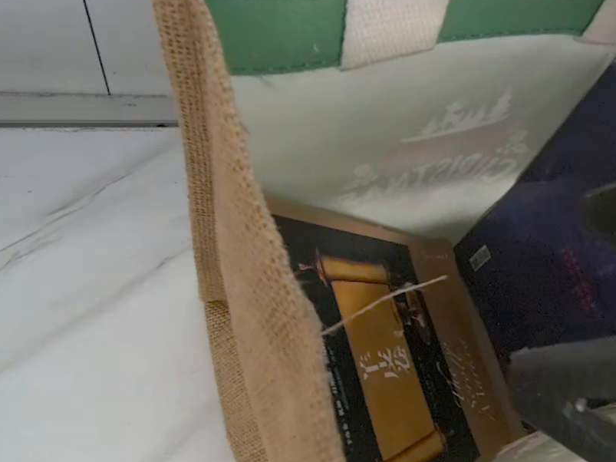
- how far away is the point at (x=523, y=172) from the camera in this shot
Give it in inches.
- 11.9 in from the camera.
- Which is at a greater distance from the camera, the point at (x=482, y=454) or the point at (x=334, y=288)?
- Probably the point at (x=482, y=454).
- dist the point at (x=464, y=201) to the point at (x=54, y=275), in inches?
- Roughly 9.7 in in a straight line.
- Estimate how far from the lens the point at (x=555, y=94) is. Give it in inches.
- Estimated at 9.5 in.
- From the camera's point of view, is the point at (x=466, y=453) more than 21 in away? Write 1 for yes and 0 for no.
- 0
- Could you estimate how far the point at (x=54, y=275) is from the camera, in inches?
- 14.2 in from the camera.
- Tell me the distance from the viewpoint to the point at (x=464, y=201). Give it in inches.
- Around 12.8 in.
